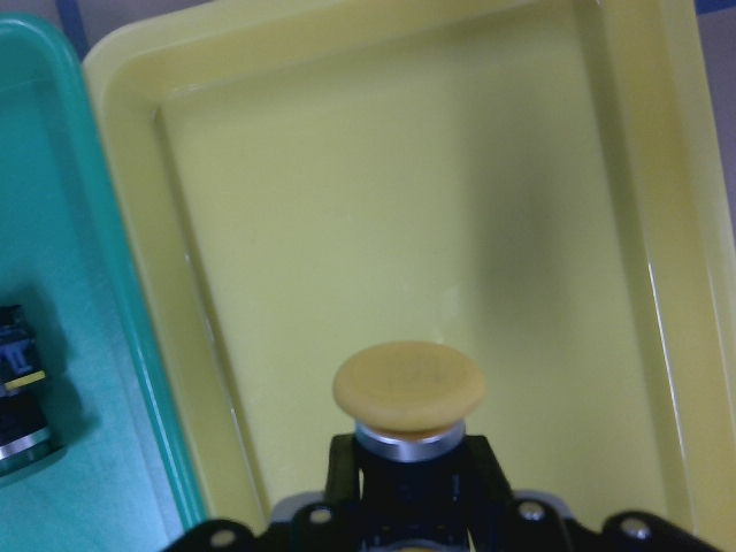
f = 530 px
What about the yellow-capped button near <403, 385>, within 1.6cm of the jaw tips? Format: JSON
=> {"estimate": false}
